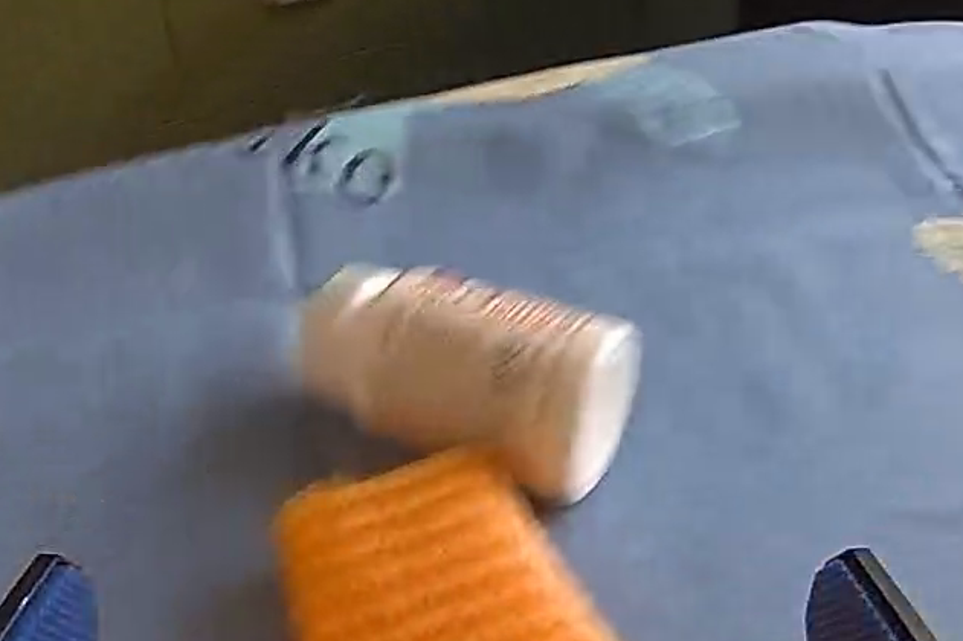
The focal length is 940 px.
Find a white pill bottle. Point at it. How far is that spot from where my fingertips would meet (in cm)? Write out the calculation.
Where the fingertips would meet: at (435, 566), depth ≈ 13.1 cm
White pill bottle: at (435, 362), depth ≈ 23.3 cm
Ahead = object depth - fingertip depth = 23.3 - 13.1 = 10.2 cm
Right of the fingertips ≈ 0.0 cm
Down from the fingertips ≈ -2.5 cm
Straight-line distance = √(ahead² + right² + down²) = √(10.2² + 0.0² + (-2.5)²) = 10.5 cm
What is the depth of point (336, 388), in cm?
25.0
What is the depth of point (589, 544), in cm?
23.4
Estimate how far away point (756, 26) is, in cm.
142.1
